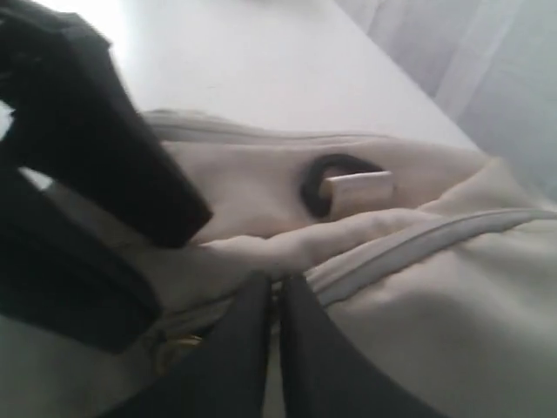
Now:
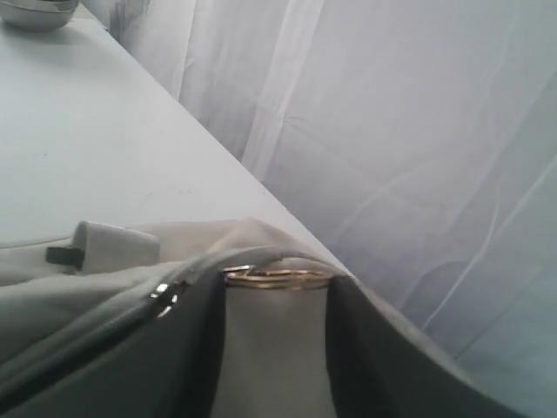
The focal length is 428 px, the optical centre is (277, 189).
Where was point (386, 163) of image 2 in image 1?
out of view
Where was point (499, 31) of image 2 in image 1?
out of view
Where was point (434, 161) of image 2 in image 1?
out of view
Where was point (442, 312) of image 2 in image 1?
out of view
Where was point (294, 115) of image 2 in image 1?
[507, 57]
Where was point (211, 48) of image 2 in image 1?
out of view
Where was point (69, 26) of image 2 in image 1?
out of view
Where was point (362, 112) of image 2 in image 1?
out of view
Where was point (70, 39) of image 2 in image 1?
out of view
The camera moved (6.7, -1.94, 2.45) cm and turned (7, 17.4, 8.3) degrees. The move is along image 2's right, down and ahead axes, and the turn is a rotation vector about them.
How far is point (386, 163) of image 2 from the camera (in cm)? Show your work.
Match in image 1: out of view, so can't triangulate
Estimated depth ~ 52.0 cm
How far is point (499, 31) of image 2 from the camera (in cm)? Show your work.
Match in image 1: out of view, so can't triangulate
Estimated depth ~ 40.1 cm
